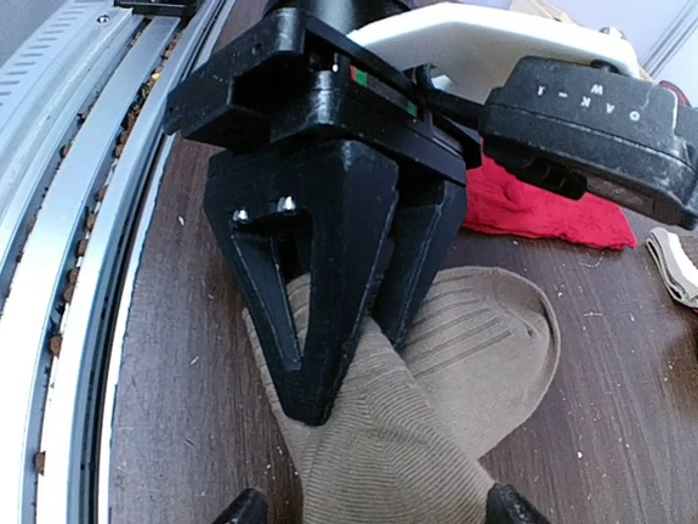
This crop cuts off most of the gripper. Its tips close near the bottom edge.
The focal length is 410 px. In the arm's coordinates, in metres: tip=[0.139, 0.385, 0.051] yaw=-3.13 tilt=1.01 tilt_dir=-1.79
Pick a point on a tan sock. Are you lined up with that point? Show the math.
Tan sock: at (395, 485)
Going straight down, the gripper lands at: (375, 511)
Gap right in the image ≈ 0.004 m
Gap up in the image ≈ 0.006 m
Image right, in the arm's axes = (cos(yaw), sin(yaw)) = (cos(-3.13), sin(-3.13)) = (-1.000, -0.012)
Image up, in the arm's axes = (-sin(yaw), cos(yaw)) = (0.012, -1.000)
Move = gap right × image right + gap up × image up = 0.004 × (-1.000, -0.012) + 0.006 × (0.012, -1.000) = (-0.004, -0.006) m
New position = tip + move = (0.139, 0.385) + (-0.004, -0.006) = (0.135, 0.379) m
Length of the move = √((-0.004)² + (-0.006)²) = 0.007 m
Lined up (within 0.02 m)? 0.007 < 0.02, so yes
